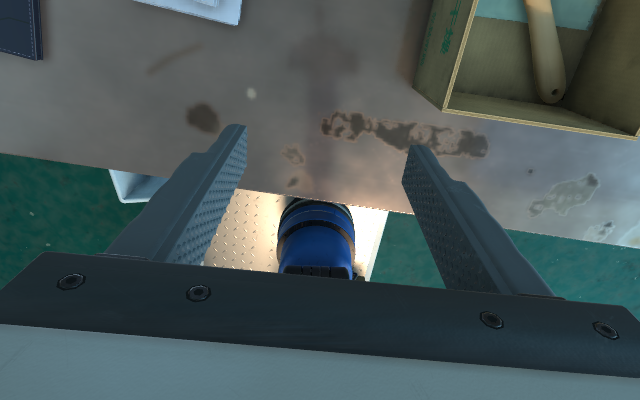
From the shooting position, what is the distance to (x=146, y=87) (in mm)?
387

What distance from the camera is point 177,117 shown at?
0.401 meters

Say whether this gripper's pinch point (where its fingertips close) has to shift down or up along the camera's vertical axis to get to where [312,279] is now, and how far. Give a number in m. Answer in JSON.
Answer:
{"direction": "down", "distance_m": 0.042}

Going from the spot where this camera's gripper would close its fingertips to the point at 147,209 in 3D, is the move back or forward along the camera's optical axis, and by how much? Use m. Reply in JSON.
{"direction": "back", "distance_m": 0.091}

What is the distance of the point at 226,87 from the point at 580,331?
0.375 metres

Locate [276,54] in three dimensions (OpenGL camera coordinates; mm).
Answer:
(-44, 146, -372)

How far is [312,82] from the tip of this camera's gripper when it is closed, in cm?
20.2

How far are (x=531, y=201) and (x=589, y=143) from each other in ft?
0.282

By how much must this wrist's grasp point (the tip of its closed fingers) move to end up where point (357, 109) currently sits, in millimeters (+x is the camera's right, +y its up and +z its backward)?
(36, 72, -189)

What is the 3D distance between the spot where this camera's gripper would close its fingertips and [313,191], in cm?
23.4

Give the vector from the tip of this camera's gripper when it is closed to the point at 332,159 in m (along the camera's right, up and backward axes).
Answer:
(0.010, 0.021, -0.215)

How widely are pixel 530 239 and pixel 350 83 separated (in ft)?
4.304

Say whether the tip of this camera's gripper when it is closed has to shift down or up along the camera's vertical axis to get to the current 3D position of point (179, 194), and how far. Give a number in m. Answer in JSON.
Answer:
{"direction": "down", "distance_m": 0.023}

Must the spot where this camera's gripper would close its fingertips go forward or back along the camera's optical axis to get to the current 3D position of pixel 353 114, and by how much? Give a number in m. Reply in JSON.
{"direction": "forward", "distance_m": 0.192}

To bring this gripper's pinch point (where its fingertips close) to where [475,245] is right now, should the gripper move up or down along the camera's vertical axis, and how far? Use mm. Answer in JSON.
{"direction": "down", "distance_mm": 40}

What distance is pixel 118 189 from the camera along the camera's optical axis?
43.19 inches

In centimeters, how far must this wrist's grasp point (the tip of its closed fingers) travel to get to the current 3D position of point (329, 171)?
22.2

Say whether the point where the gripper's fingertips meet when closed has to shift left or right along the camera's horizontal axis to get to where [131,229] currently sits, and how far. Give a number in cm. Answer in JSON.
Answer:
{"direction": "left", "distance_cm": 5.7}

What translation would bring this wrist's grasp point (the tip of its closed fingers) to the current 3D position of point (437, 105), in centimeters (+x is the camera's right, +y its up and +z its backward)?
(9.1, 5.1, -9.3)

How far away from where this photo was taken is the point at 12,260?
1.466 meters
